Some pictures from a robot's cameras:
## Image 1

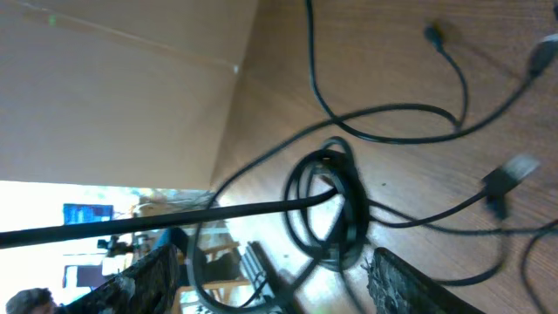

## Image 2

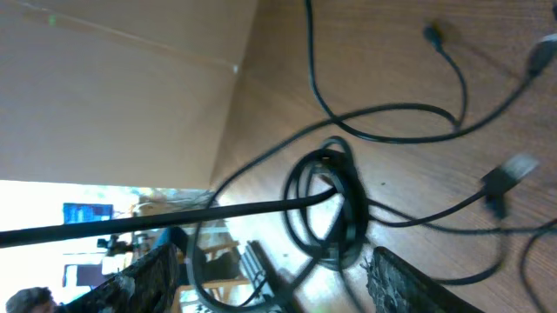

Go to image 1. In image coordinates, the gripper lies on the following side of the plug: left.
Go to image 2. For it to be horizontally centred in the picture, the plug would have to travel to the left.
